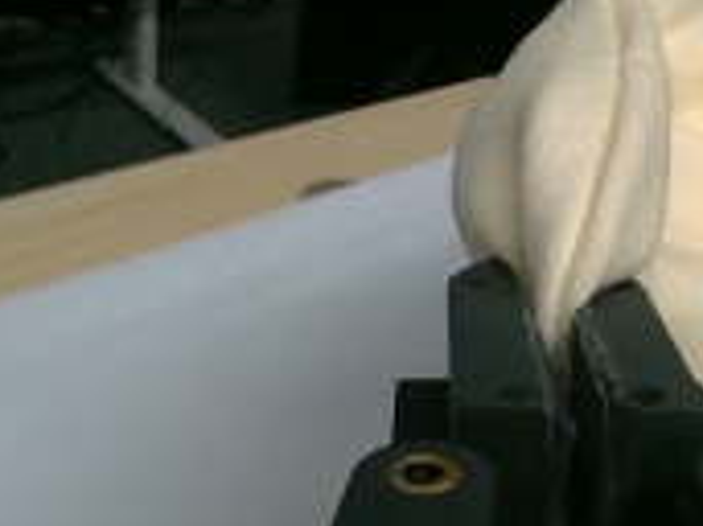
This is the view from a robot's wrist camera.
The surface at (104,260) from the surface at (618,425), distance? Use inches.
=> Approx. 16 in.
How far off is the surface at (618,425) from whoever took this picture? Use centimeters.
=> Approx. 8 cm.
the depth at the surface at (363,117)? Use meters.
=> Approx. 0.63 m.
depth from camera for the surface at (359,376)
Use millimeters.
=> Approx. 388 mm.
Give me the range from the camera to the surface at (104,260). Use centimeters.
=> Approx. 46 cm.
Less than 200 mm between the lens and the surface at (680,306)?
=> Yes.
